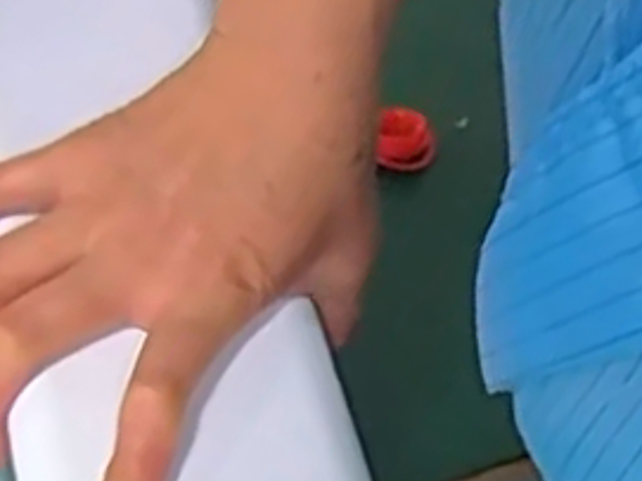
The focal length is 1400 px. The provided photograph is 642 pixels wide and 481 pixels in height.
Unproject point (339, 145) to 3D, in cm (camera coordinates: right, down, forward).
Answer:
(0.5, -2.8, 41.6)

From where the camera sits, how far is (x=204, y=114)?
41.5 cm

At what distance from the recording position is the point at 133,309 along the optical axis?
0.410 meters

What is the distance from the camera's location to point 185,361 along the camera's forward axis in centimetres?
38.9

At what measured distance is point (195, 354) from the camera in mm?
391

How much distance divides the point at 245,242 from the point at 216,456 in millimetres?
62

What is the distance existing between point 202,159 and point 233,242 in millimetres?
26

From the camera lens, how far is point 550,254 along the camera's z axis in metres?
0.216

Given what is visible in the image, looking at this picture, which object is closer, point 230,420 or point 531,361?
point 531,361

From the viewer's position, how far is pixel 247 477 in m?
0.391

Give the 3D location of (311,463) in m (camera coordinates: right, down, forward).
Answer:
(-0.003, 0.064, 0.398)

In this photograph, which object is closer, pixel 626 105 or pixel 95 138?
pixel 626 105

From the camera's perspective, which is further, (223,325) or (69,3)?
(69,3)

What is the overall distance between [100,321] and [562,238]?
222 mm

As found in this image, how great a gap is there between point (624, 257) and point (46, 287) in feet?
0.785

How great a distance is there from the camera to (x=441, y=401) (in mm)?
606

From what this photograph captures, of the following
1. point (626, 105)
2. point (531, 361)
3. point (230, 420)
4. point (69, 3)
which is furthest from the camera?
point (69, 3)

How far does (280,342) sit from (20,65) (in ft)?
0.500

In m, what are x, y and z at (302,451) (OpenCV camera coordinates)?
(-0.005, 0.061, 0.400)

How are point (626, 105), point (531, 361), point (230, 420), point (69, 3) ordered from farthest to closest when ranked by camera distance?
point (69, 3) > point (230, 420) > point (531, 361) > point (626, 105)

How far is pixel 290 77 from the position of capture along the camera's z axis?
411 millimetres

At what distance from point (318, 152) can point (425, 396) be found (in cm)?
21.7

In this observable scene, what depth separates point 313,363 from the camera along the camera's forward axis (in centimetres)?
42.1
